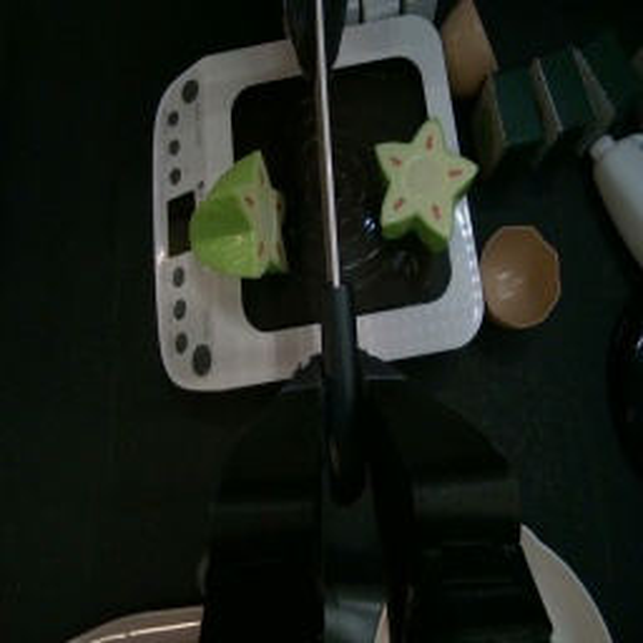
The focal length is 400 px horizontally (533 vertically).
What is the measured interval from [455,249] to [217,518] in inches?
6.89

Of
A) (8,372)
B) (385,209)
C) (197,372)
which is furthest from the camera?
(8,372)

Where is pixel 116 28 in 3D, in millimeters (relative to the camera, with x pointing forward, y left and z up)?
(296, 157, 166)

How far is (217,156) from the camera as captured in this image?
0.746 feet

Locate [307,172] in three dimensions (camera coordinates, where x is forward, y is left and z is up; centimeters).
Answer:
(22.4, 0.9, 6.3)

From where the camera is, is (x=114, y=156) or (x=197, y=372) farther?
(x=114, y=156)

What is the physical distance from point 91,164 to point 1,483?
0.164 meters

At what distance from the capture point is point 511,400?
0.745 feet

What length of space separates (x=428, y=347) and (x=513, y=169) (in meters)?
0.104

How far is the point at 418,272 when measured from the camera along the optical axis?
0.691 feet

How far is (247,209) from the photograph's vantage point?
0.183 m

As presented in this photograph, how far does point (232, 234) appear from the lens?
19.0 centimetres

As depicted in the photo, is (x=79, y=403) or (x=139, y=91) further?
(x=139, y=91)

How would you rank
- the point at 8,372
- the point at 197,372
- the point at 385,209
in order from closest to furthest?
the point at 385,209 < the point at 197,372 < the point at 8,372

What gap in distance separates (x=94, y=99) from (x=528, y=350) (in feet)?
1.059

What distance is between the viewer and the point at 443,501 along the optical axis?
0.235 ft

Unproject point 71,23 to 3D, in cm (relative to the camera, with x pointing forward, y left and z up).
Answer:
(30.1, 19.4, 17.1)

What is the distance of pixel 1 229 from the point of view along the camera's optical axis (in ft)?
0.886

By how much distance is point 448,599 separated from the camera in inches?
2.62

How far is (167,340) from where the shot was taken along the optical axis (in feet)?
0.735

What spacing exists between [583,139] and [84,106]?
335 millimetres

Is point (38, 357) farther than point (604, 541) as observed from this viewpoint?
Yes

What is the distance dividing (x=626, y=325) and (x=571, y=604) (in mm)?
120
